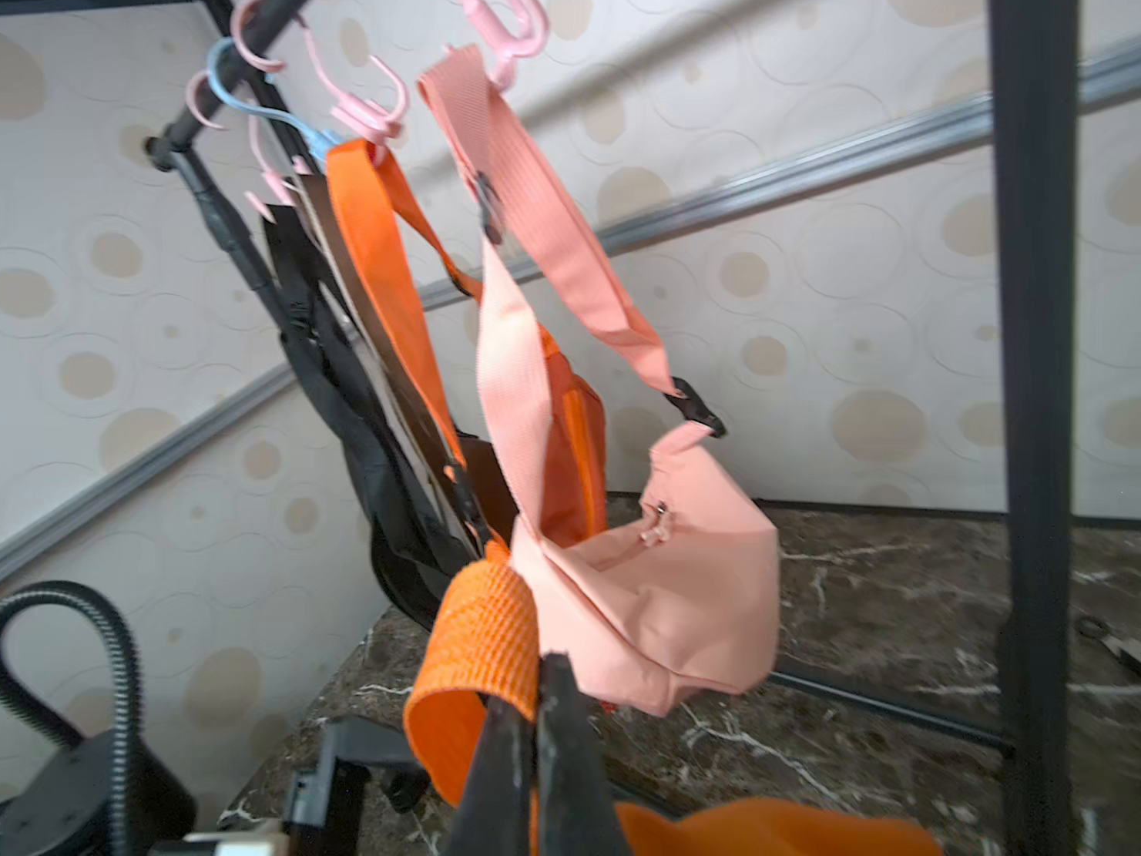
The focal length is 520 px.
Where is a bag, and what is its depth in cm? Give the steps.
Position in the image: (657, 600)
Opposite edges: (465, 48), (693, 690)
Size in the image = sqrt((693 - 465)**2 + (690 - 48)**2) = 681 px
Actual size ~ 33.2 cm
Distance = focal length * actual size / size in the image = 520 * 33.2 / 681 = 25.4 cm
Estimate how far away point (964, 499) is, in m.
0.646
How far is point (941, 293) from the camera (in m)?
0.545
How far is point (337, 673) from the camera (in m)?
0.839
